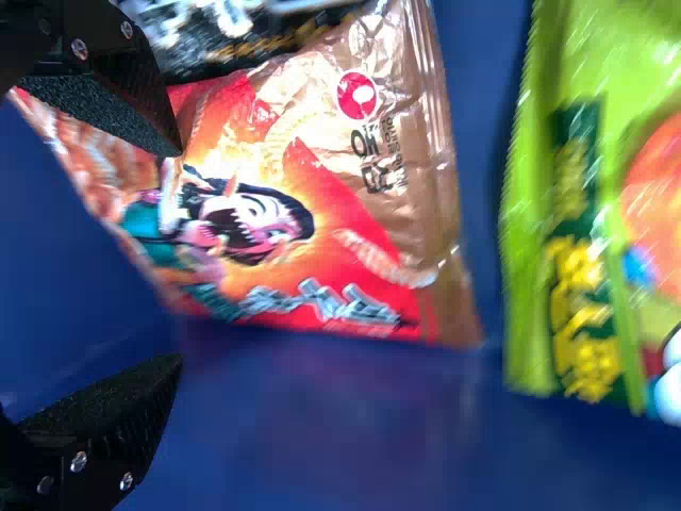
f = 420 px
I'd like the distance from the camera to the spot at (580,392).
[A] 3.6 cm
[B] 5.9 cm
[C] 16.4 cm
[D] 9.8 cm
[C]
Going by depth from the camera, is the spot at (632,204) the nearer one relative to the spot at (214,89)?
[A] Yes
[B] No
[A]
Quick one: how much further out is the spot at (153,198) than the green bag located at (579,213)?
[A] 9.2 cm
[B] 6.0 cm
[B]
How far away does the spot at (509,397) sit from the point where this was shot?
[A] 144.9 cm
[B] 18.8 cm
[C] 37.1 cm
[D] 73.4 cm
[B]
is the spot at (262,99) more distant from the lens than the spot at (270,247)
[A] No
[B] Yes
[A]
